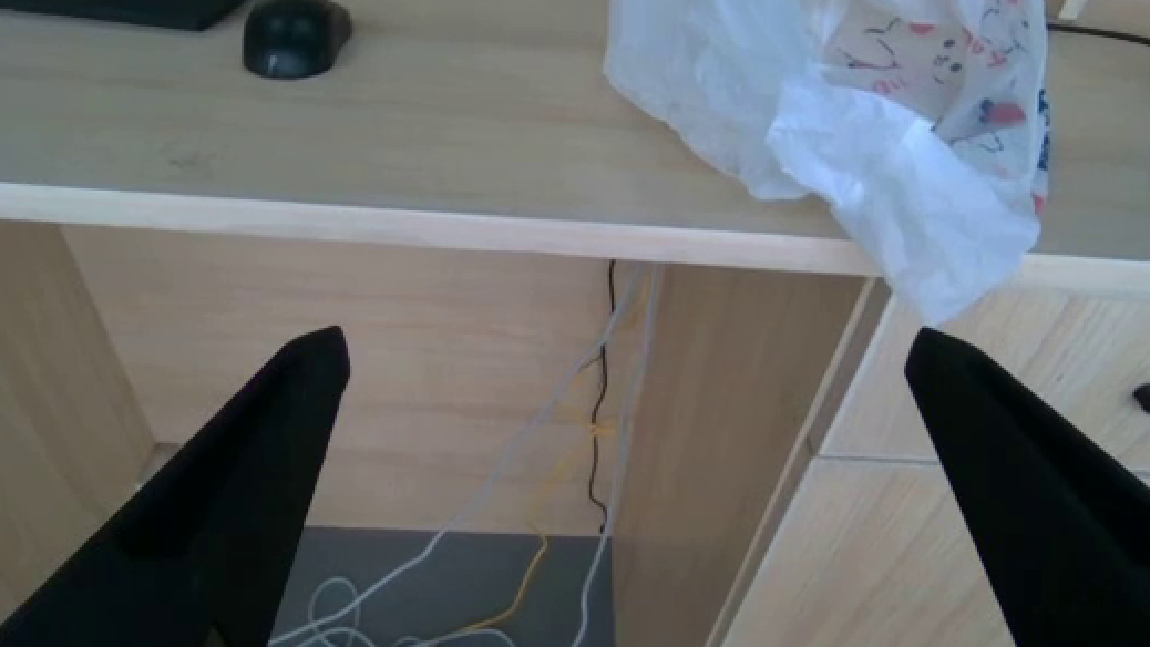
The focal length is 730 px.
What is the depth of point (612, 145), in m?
0.38
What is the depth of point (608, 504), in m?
1.16
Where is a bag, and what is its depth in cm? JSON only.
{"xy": [882, 125], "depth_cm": 26.0}
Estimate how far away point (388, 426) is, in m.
1.07
